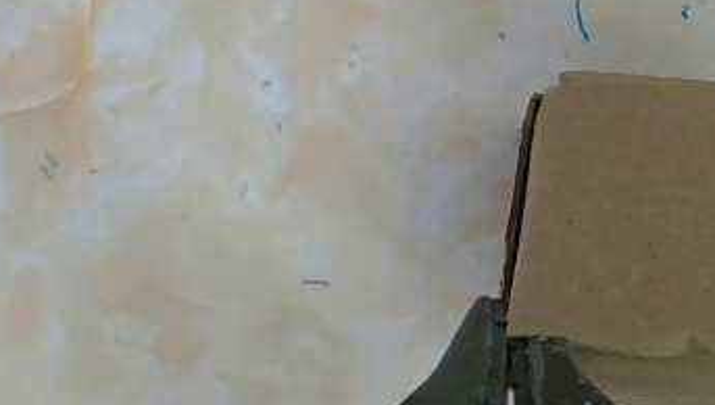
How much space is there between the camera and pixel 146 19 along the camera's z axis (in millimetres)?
264

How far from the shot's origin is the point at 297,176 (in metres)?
0.253

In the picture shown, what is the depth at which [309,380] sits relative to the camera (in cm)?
25.1

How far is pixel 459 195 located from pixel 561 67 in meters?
0.044

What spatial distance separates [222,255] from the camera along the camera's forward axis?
0.258m

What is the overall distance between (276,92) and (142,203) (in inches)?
1.90

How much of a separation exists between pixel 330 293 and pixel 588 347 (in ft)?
0.433

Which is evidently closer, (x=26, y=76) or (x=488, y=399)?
(x=488, y=399)

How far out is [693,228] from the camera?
12.9 cm

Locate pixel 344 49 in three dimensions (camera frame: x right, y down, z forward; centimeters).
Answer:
(-0.3, -4.2, 25.1)

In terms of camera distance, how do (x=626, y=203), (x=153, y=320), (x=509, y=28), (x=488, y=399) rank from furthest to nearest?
(x=153, y=320), (x=509, y=28), (x=626, y=203), (x=488, y=399)

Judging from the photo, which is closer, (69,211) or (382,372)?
(382,372)

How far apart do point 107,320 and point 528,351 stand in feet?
0.570

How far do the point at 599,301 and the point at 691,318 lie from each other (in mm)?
13

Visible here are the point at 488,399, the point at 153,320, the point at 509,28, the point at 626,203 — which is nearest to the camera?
the point at 488,399

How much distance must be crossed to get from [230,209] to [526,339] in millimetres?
148

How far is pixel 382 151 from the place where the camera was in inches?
9.77

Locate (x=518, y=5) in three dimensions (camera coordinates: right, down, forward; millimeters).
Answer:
(44, -53, 240)

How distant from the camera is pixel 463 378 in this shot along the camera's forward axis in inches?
4.20

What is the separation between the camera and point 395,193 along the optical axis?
0.247 meters

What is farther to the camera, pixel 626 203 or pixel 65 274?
pixel 65 274

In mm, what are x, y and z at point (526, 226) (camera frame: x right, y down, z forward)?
(27, 4, 139)

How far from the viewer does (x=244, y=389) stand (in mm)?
255
